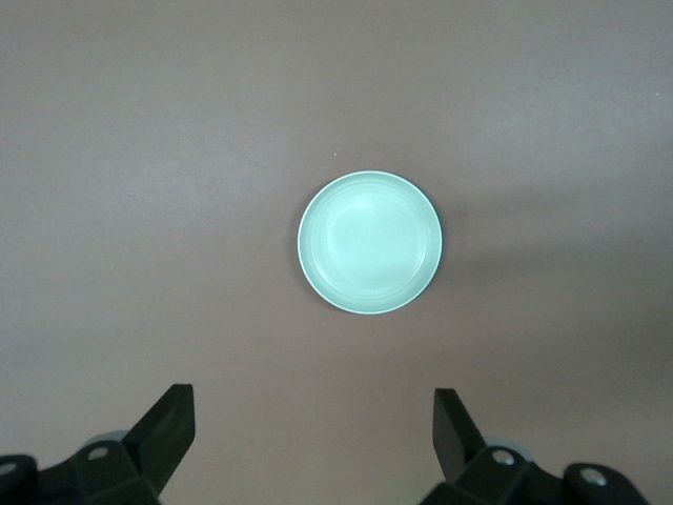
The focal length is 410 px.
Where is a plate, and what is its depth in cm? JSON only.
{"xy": [370, 230], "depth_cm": 52.9}
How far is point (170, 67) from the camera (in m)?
0.50
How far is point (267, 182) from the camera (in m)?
0.53
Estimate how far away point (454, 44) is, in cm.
49.0
